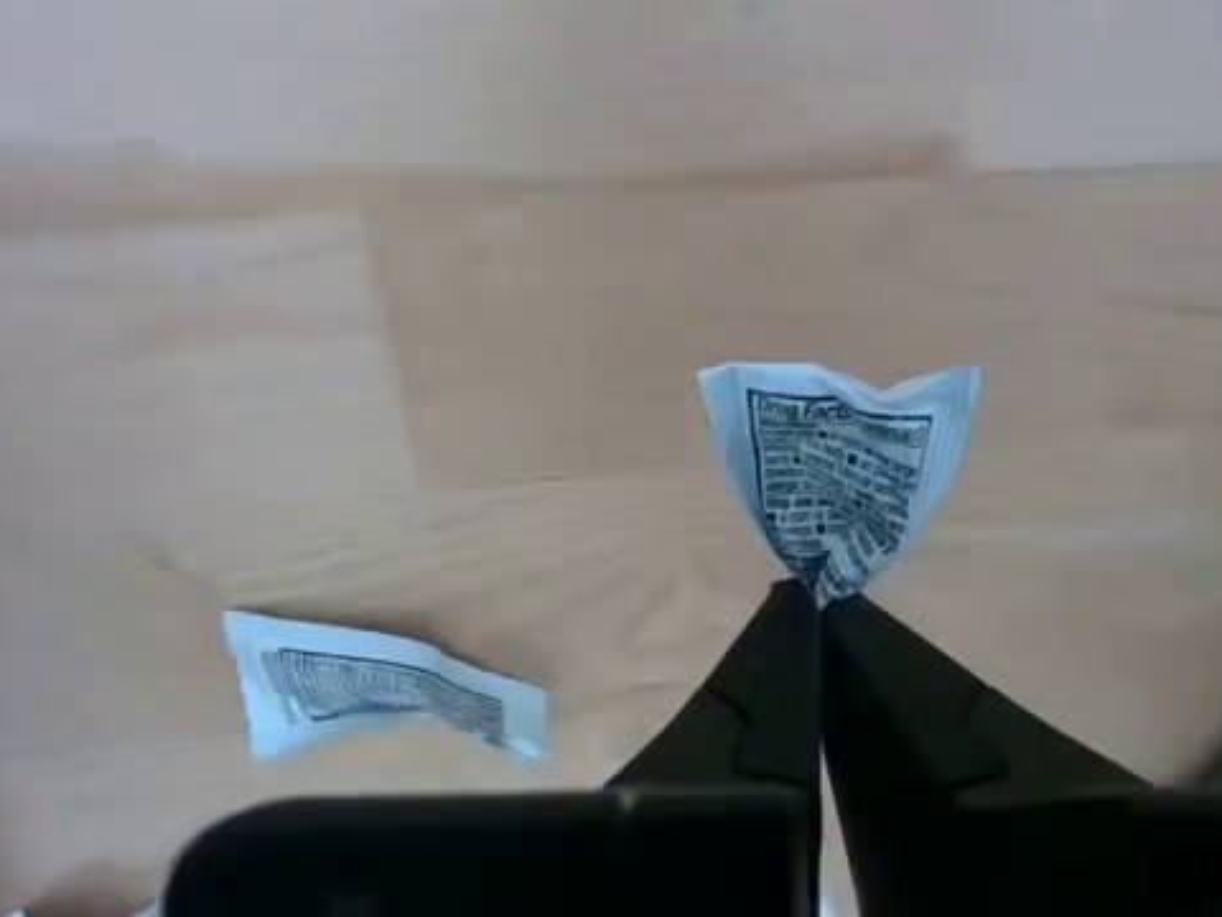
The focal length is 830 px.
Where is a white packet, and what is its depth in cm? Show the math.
Pixel: (332, 678)
Opposite edges: (240, 682), (525, 682)
Apparent span = 525 - 240 = 285 px
Real span ~ 5.2 cm
Depth = focal length * real span / apparent span = 830 * 5.2 / 285 = 15.1 cm
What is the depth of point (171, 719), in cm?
15.4
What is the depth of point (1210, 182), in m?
0.13
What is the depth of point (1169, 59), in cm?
12.5
